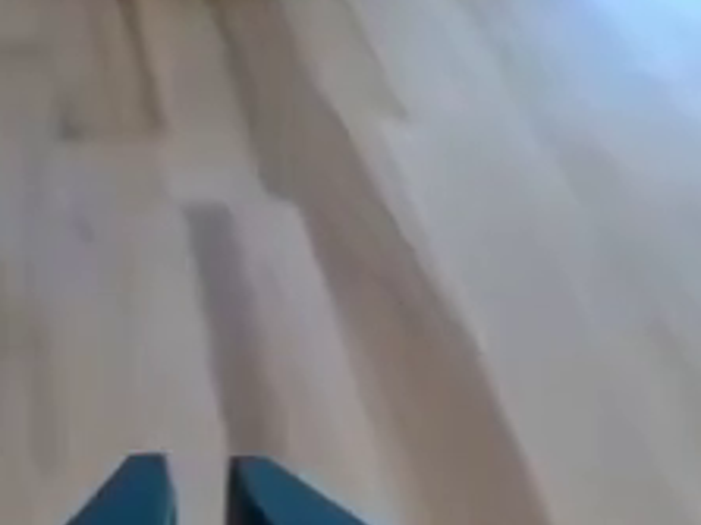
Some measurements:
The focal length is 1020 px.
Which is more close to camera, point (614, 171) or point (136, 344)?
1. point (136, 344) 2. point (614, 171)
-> 1. point (136, 344)
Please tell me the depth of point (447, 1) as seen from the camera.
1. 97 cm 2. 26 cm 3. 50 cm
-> 3. 50 cm
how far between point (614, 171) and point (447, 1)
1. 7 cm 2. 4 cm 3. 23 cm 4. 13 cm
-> 4. 13 cm
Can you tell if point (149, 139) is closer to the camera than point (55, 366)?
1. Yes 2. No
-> 2. No
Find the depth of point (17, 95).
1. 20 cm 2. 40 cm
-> 2. 40 cm
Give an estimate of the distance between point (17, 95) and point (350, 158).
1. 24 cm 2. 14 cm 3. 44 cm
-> 2. 14 cm
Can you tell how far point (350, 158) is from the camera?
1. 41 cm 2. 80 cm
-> 1. 41 cm
